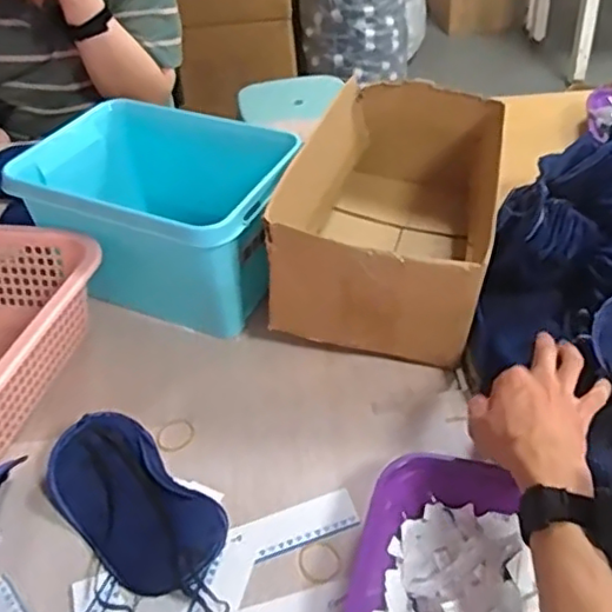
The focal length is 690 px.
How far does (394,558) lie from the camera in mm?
528

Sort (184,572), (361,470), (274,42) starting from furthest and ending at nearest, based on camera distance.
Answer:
(274,42), (361,470), (184,572)

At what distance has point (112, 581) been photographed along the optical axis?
55.2cm

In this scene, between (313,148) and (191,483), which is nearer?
(191,483)

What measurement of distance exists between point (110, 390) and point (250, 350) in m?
0.15

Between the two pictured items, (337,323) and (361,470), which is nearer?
(361,470)

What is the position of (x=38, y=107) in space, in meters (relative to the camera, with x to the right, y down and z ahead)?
(-0.489, -0.369, 1.311)

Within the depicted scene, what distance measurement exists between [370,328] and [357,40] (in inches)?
83.20

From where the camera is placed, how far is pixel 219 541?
21.56 inches

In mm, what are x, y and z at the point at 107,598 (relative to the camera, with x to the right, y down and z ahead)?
(-144, 214, 543)

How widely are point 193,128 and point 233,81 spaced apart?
1580 millimetres

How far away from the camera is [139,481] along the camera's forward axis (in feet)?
1.99

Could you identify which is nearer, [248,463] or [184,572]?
[184,572]

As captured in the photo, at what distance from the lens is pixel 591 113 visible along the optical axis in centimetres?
100.3

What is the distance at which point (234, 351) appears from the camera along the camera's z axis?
750 millimetres

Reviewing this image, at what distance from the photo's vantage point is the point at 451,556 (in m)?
0.53

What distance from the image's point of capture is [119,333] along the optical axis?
765mm

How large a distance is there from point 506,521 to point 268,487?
0.650 feet

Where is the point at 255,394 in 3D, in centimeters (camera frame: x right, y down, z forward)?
(-4.6, 8.5, 69.0)

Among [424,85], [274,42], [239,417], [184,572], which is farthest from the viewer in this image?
[274,42]

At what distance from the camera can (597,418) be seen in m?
0.56

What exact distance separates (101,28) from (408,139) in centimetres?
61.3

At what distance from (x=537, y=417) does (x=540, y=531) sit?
0.304ft
